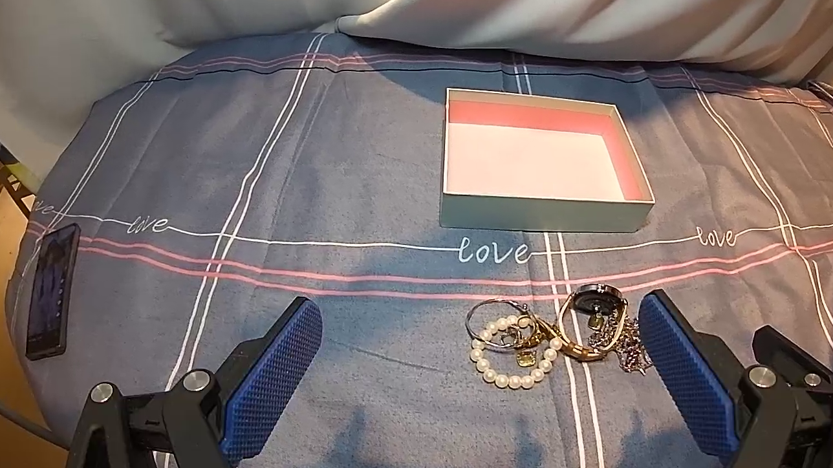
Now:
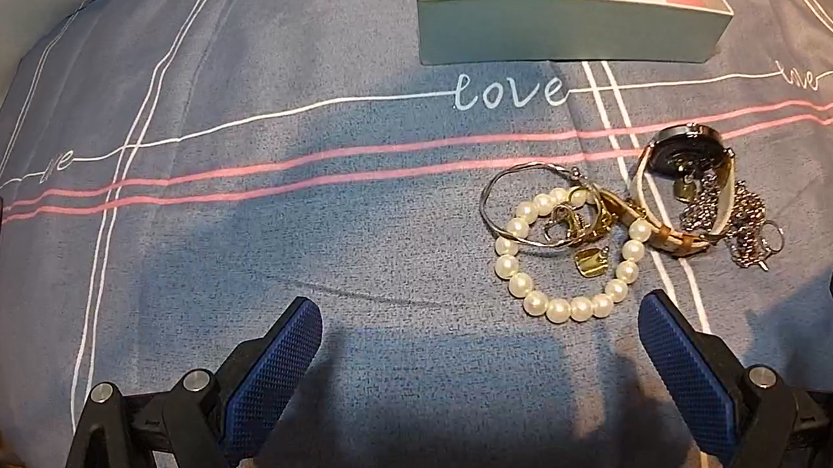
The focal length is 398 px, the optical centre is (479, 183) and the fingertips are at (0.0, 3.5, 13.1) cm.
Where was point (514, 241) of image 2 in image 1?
[482, 342]
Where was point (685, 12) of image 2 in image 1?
[618, 204]
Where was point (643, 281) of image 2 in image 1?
[556, 372]
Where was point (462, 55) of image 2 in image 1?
[467, 224]
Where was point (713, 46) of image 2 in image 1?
[643, 220]
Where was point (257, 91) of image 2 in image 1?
[331, 225]
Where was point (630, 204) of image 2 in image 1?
[553, 329]
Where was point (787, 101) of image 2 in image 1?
[695, 260]
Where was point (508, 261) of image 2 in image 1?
[477, 352]
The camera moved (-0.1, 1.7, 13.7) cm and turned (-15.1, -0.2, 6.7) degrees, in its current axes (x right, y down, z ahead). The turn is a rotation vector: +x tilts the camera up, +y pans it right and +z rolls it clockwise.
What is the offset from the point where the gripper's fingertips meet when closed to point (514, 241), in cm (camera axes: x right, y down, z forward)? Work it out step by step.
Same point in image 1: (482, 342)
Lens distortion: too large to triangulate
Depth by eye ≈ 16.1 cm
Right of the camera = (x - centre x) * depth / focal length = (514 - 479) * 16.1 / 398 = 1.4 cm
Down from the camera = (y - centre y) * depth / focal length = (241 - 183) * 16.1 / 398 = 2.3 cm
Offset = (right, down, depth) - fingertips = (1.4, 2.3, 16.1) - (0.0, 3.5, 13.1) = (1.4, -1.2, 3.0) cm
Between the fingers? no
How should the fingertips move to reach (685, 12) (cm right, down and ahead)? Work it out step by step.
Same point in image 1: (618, 204)
Lens distortion: too large to triangulate
Depth by eye ≈ 19.9 cm
Right of the camera ≈ 12.3 cm
Down from the camera ≈ -10.2 cm
Offset = (right, down, depth) - fingertips = (12.3, -10.2, 19.9) - (0.0, 3.5, 13.1) = (12.3, -13.7, 6.8) cm
Between the fingers? no
